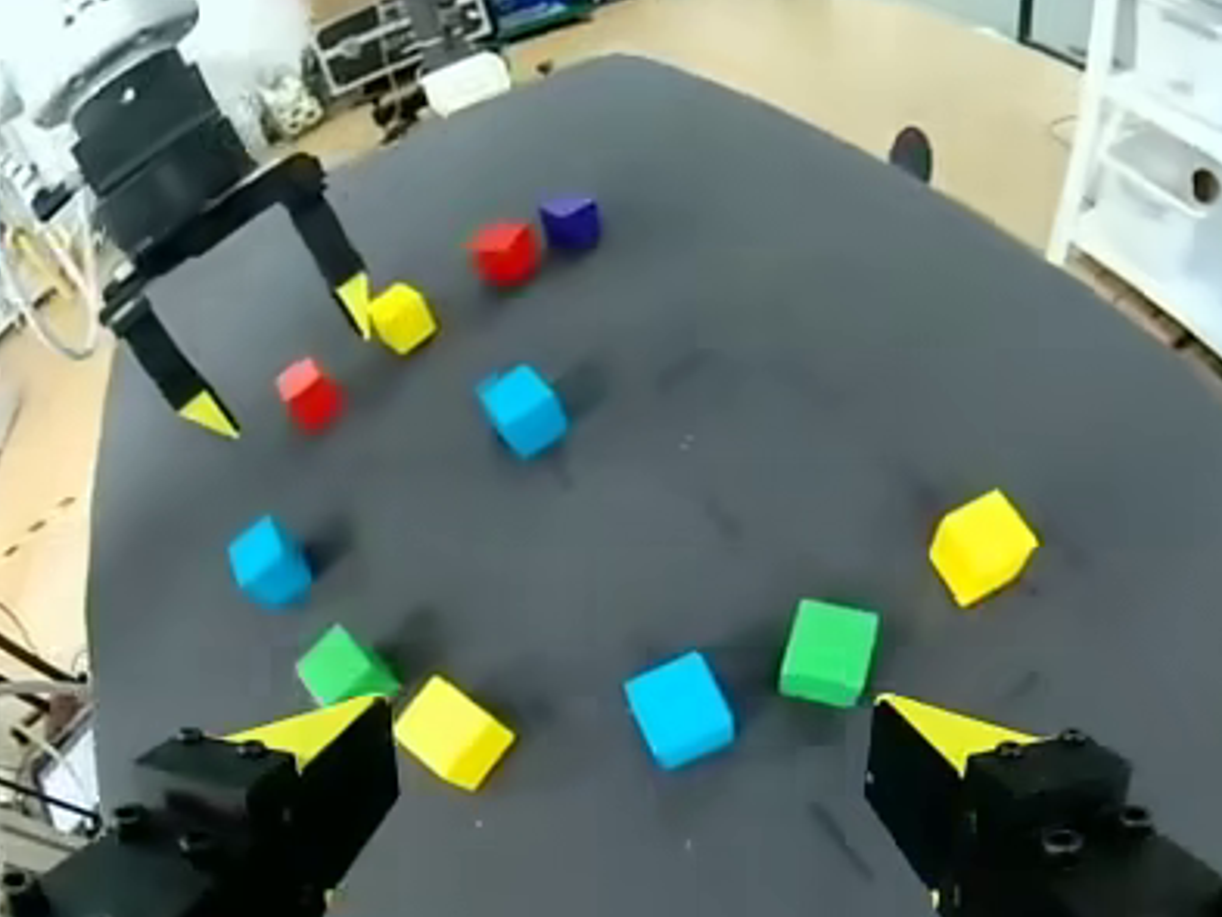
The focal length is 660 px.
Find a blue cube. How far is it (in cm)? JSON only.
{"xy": [679, 707], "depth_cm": 21.8}
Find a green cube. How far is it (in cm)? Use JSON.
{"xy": [831, 645], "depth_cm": 22.2}
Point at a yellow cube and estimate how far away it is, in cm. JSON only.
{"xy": [984, 542], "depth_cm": 23.3}
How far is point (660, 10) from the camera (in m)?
3.276
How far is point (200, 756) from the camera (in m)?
0.065
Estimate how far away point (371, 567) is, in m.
0.308
